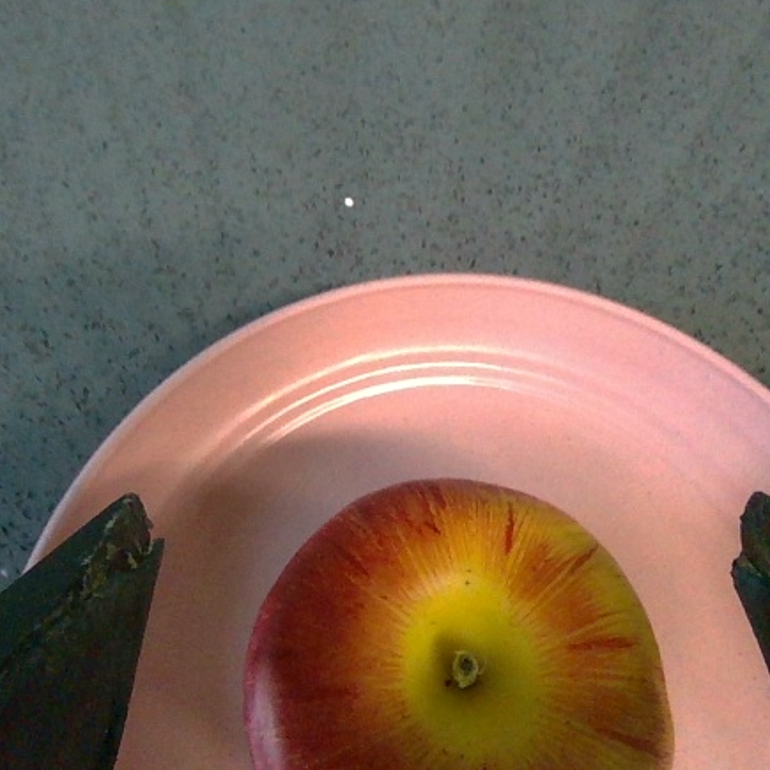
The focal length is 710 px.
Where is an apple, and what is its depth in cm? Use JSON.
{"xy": [450, 627], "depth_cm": 10.9}
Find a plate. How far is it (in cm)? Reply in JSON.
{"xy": [549, 390], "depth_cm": 19.5}
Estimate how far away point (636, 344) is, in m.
0.188
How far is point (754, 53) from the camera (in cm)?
30.4
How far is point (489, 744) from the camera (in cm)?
10.0
